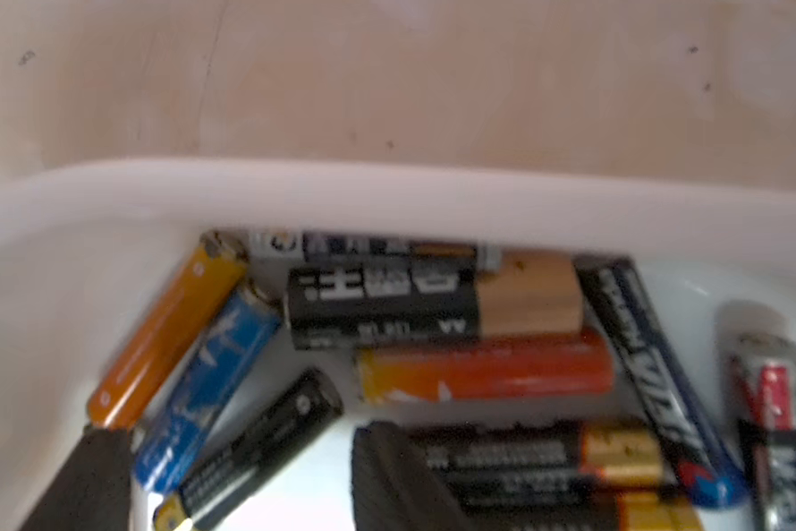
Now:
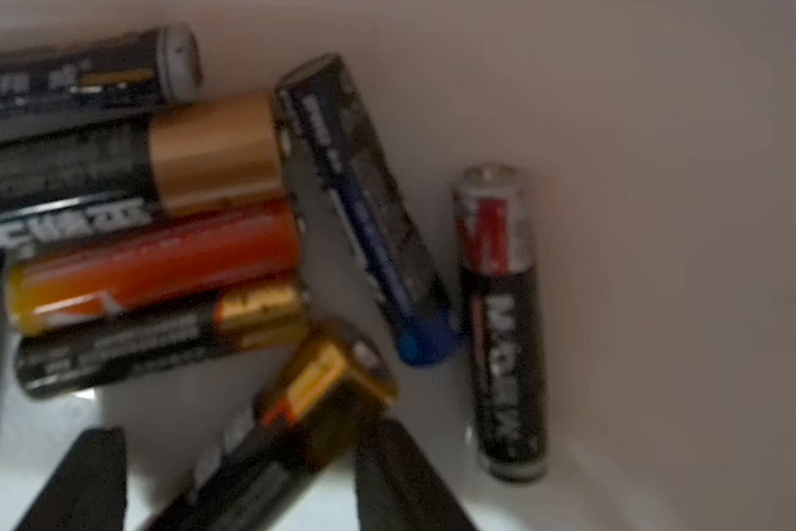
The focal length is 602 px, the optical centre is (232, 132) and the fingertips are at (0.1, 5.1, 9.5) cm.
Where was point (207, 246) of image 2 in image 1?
[533, 360]
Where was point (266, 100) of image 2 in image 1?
[573, 271]
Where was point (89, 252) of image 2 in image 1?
[430, 348]
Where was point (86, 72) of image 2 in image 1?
[417, 245]
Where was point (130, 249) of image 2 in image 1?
[466, 351]
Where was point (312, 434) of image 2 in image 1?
out of view
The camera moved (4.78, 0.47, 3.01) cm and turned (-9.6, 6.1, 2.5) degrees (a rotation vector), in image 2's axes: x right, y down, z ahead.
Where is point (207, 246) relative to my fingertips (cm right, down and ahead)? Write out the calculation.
In image 1: (533, 360)
Lens distortion: small
Without the rotation = (533, 360) rotated by (9.6, -6.1, -2.5) degrees = (452, 233)
Parallax in x = 452 - 207 = 245 px
Pixels from centre = 452 - 232 = 220 px
Depth = (focal length * move right - pixels from centre * move ahead) / parallax = (602 * 4.78 - 220 * 3.01) / 245 = (2877.56 - 662.2) / 245 = 2215.36 / 245 = 9.0 cm
Right of the camera = (x - centre x) * depth / focal length = (207 - 232) * 9.0 / 602 = -0.4 cm
Down from the camera = (y - centre y) * depth / focal length = (246 - 132) * 9.0 / 602 = 1.7 cm
Offset = (right, down, depth) - fingertips = (-0.4, 1.7, 9.0) - (0.1, 5.1, 9.5) = (-0.5, -3.4, -0.5) cm
Between the fingers? no
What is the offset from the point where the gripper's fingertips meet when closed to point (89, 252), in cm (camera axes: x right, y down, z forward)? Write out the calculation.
In image 1: (430, 348)
Lens distortion: small
Without the rotation = (430, 348) rotated by (9.6, -6.1, -2.5) degrees = (361, 228)
Parallax in x = 361 - 89 = 272 px
Pixels from centre = 361 - 232 = 129 px
Depth = (focal length * move right - pixels from centre * move ahead) / parallax = (602 * 4.78 - 129 * 3.01) / 272 = (2877.56 - 388.29) / 272 = 2489.27 / 272 = 9.2 cm
Right of the camera = (x - centre x) * depth / focal length = (89 - 232) * 9.2 / 602 = -2.2 cm
Down from the camera = (y - centre y) * depth / focal length = (252 - 132) * 9.2 / 602 = 1.8 cm
Offset = (right, down, depth) - fingertips = (-2.2, 1.8, 9.2) - (0.1, 5.1, 9.5) = (-2.3, -3.3, -0.3) cm
Between the fingers? no
